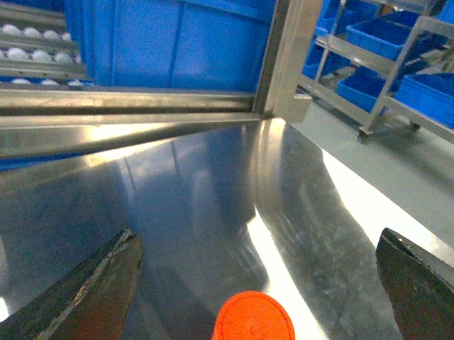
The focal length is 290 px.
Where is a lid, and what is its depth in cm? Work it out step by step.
Position in the image: (251, 315)
Edge pixels: (218, 315), (287, 315)
Size in pixels = 287 - 218 = 69 px
Real size ~ 3.9 cm
Depth = focal length * real size / size in pixels = 290 * 3.9 / 69 = 16.4 cm
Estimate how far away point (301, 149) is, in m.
0.524
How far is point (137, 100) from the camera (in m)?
0.465
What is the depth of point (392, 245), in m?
0.091
